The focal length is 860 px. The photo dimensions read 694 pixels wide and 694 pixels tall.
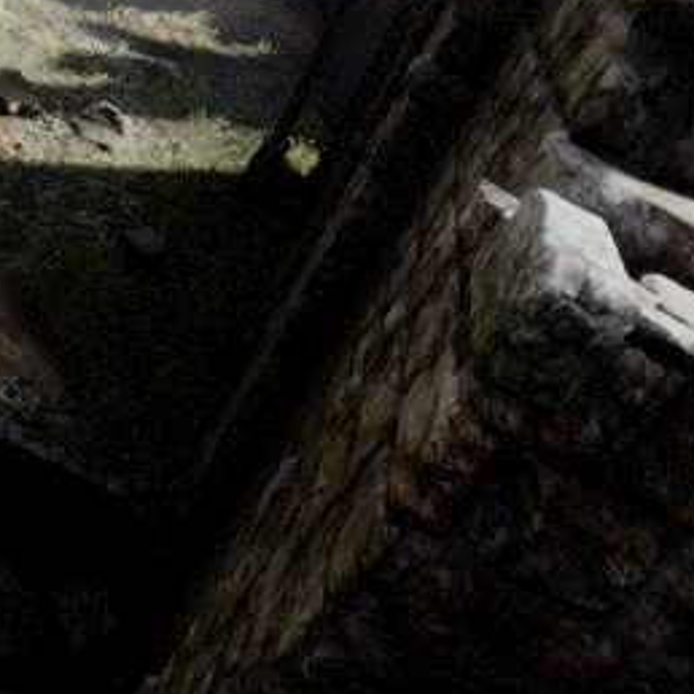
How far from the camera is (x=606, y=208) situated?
3.31 metres

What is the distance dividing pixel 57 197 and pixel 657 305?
44.4 feet

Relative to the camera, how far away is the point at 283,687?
2474 mm

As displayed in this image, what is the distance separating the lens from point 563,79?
4.15m

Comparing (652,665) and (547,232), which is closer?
(547,232)

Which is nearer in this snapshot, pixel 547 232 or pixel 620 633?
pixel 547 232

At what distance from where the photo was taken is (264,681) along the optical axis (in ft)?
8.24

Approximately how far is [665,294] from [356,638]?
1.52 m

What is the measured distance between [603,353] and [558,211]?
1.27ft

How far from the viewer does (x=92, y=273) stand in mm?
13518

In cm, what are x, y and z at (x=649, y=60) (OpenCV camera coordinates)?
(122, -120, 359)

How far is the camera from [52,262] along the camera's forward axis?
43.7 feet

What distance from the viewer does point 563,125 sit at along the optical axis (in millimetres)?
3796

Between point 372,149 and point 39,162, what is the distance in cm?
966

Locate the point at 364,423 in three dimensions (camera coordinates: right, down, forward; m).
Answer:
(0.04, 0.22, 2.79)

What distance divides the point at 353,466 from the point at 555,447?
2.68 ft

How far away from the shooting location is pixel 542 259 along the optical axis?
1.78 metres

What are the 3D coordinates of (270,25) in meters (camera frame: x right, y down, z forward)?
(-2.53, -10.45, 26.55)

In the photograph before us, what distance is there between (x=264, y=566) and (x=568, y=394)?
67.7 inches

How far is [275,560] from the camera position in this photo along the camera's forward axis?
3.10 m
